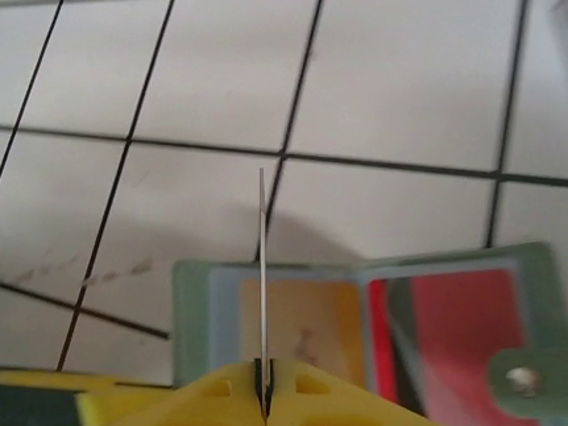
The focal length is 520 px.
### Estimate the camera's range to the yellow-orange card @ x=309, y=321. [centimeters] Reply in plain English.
From where the picture was taken, the yellow-orange card @ x=309, y=321 is about 22.4 cm away.

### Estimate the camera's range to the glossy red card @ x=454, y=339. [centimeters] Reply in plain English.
From where the picture was taken, the glossy red card @ x=454, y=339 is about 20.9 cm away.

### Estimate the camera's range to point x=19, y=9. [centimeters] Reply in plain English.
From where the picture was taken, point x=19, y=9 is about 37.5 cm away.

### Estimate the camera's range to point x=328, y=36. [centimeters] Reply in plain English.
From where the picture was taken, point x=328, y=36 is about 27.0 cm away.

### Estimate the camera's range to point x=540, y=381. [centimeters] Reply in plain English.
From where the picture was taken, point x=540, y=381 is about 18.7 cm away.

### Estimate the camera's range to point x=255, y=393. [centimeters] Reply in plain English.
From where the picture was taken, point x=255, y=393 is about 7.8 cm away.

